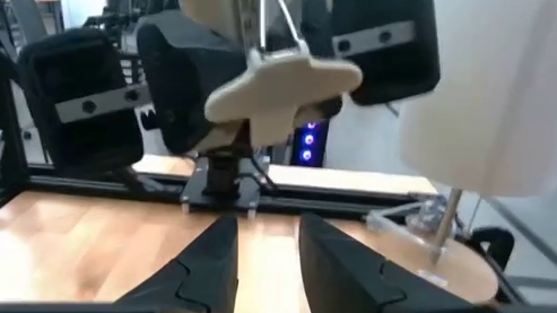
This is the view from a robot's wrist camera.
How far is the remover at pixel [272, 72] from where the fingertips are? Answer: Measured from the fingertips, the remover at pixel [272, 72] is 2.0 inches away.
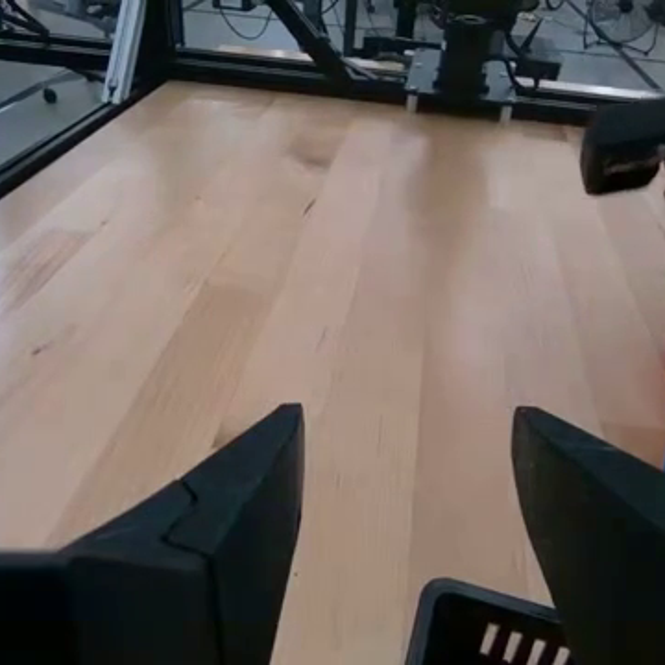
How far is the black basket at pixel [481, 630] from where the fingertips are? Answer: Measured from the fingertips, the black basket at pixel [481, 630] is 3.7 inches away.
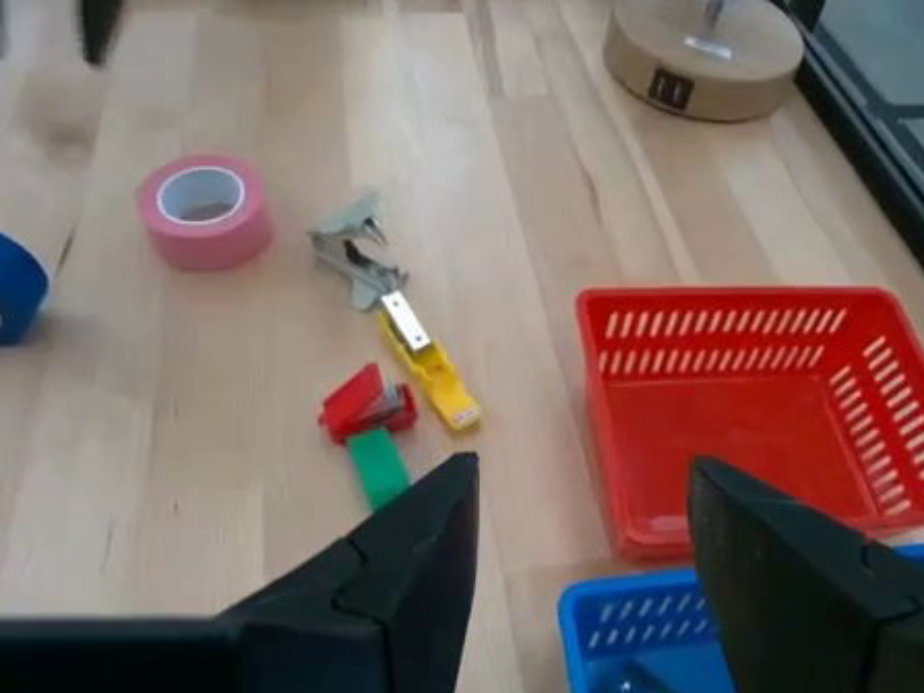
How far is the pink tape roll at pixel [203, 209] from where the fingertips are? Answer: Measured from the fingertips, the pink tape roll at pixel [203, 209] is 12.7 inches away.
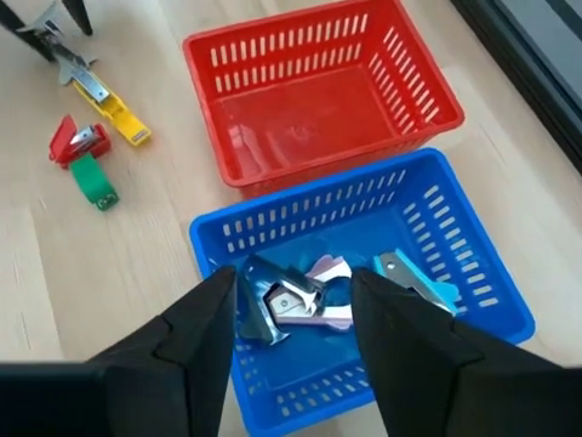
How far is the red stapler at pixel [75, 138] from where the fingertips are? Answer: Measured from the fingertips, the red stapler at pixel [75, 138] is 8.8 inches away.
